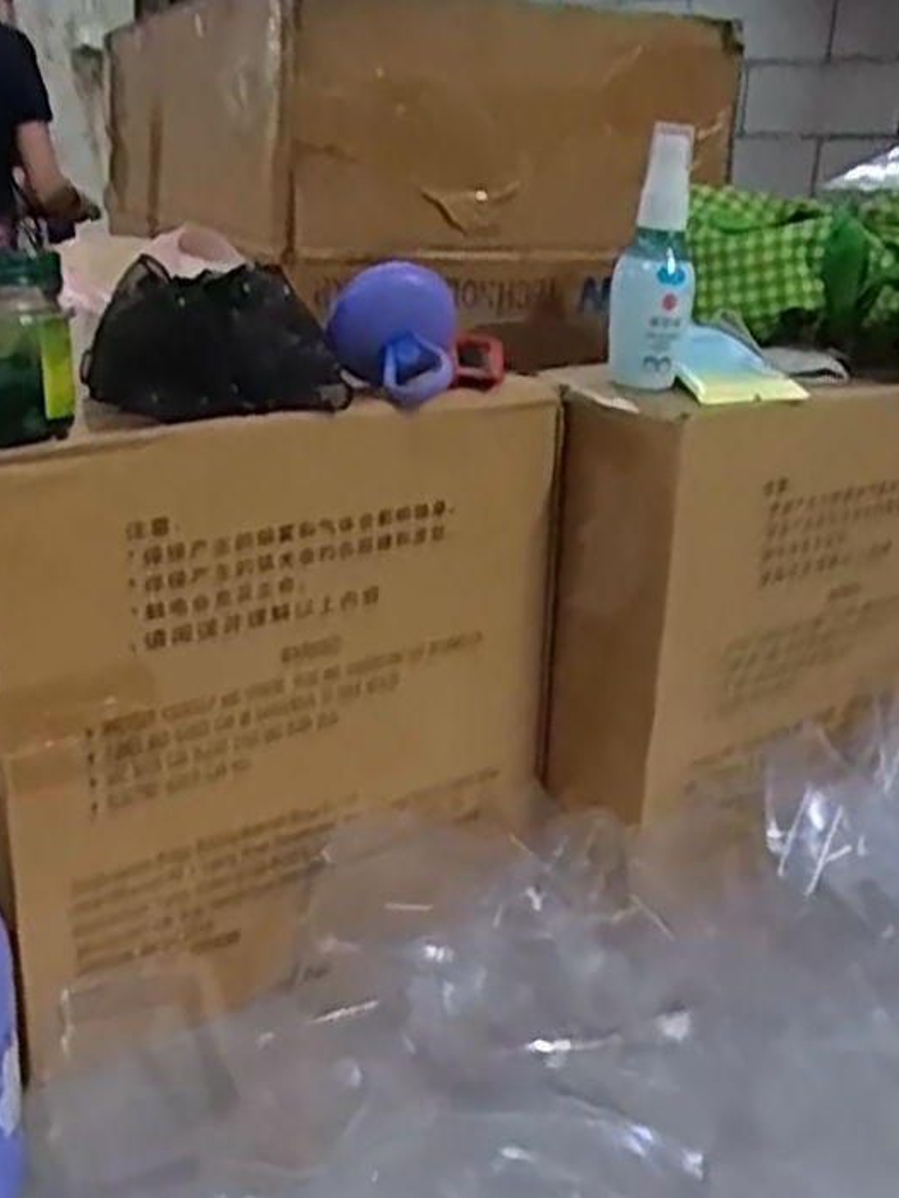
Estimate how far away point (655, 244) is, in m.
0.578
